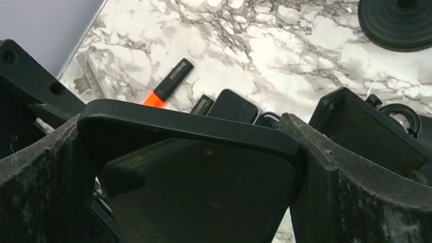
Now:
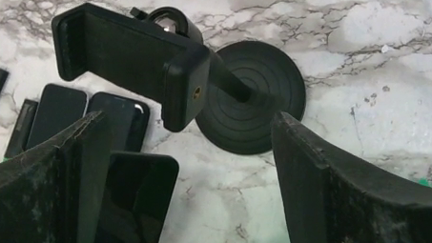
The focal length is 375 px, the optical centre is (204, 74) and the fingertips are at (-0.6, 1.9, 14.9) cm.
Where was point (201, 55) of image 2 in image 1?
out of view
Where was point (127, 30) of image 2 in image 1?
[380, 126]
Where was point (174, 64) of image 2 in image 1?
[422, 175]
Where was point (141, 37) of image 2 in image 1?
[392, 137]
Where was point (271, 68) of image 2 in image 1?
out of view
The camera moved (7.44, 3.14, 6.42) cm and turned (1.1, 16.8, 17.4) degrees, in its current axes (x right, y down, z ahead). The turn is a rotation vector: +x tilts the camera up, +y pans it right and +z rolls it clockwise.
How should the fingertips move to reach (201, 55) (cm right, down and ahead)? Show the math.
In image 1: out of view, so can't triangulate
Depth ≈ 15.7 cm
Right of the camera = (x - centre x) · depth / focal length = (201 - 204) · 15.7 / 375 = -0.1 cm
Down from the camera = (y - centre y) · depth / focal length = (55 - 74) · 15.7 / 375 = -0.8 cm
From the fingertips = (right, down, depth) - fingertips = (-0.1, -0.8, 15.7) - (-0.6, 1.9, 14.9) = (0.5, -2.7, 0.8) cm
Would closing now pinch that exact spot? no
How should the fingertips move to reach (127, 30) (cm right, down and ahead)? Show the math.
In image 1: (380, 126)
Lens distortion: small
Without the rotation = (380, 126) rotated by (-1.1, -16.8, -17.4) degrees = (268, 94)
Disparity in x = 268 - 127 = 141 px
Pixels from centre = 268 - 204 = 64 px
Depth = (focal length · move right - pixels from centre · move ahead) / disparity = (375 · 7.44 - 64 · 6.42) / 141 = (2790 - 410.88) / 141 = 2379.12 / 141 = 16.9 cm
Right of the camera = (x - centre x) · depth / focal length = (127 - 204) · 16.9 / 375 = -3.5 cm
Down from the camera = (y - centre y) · depth / focal length = (30 - 74) · 16.9 / 375 = -2.0 cm
From the fingertips = (right, down, depth) - fingertips = (-3.5, -2.0, 16.9) - (-0.6, 1.9, 14.9) = (-2.9, -3.9, 2.0) cm
Would closing now pinch that exact spot? no
